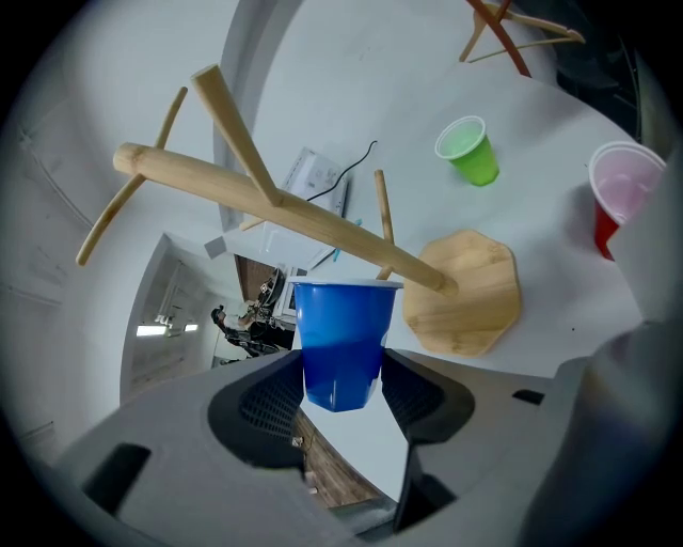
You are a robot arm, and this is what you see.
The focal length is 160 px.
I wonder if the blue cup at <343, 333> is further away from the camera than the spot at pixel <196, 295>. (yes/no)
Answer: No
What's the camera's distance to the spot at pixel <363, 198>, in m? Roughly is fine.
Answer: It's 0.51 m away.
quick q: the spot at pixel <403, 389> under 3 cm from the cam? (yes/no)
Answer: No
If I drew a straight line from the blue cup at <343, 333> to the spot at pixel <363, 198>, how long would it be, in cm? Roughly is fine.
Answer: I get 52 cm.
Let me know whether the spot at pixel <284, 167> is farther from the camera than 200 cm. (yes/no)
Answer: No
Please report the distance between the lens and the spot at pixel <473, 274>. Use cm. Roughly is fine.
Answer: Roughly 15 cm from the viewpoint.
